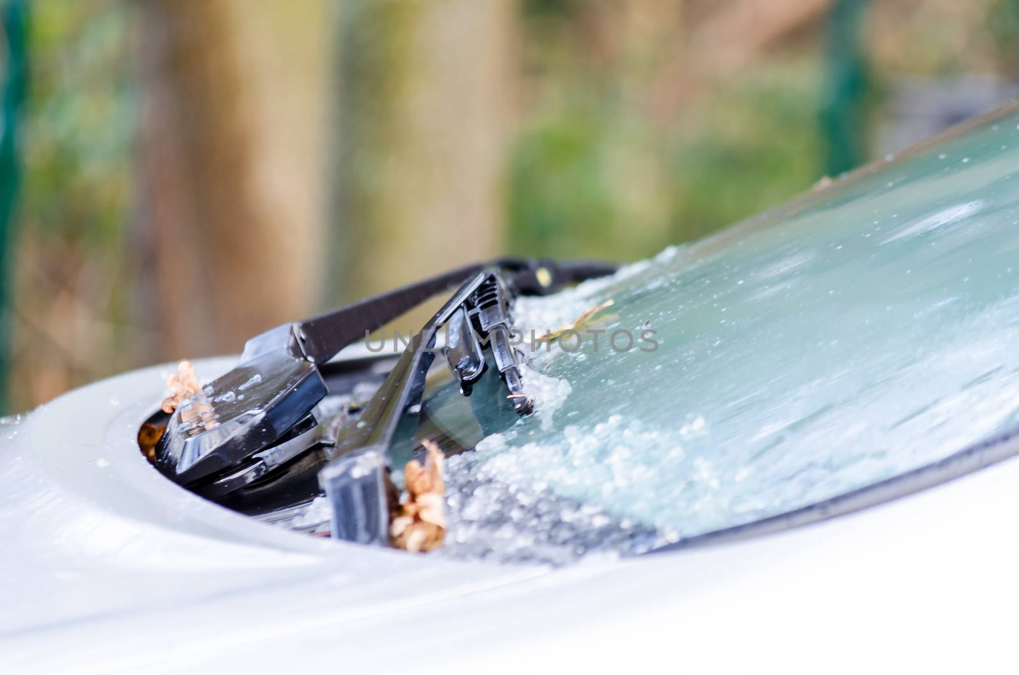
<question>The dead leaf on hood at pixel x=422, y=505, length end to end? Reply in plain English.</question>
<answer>Somewhere around 5.5 centimetres.</answer>
